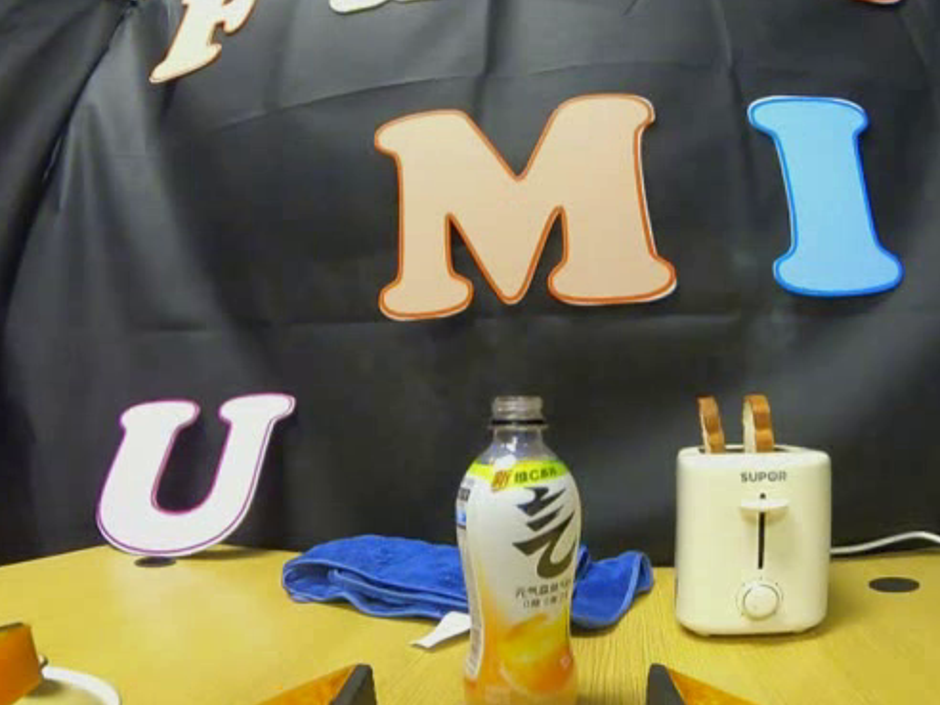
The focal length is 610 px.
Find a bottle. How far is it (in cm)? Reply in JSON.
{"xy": [514, 491], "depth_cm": 30.8}
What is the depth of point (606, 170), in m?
0.72
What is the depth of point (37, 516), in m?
0.78
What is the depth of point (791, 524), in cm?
45.7
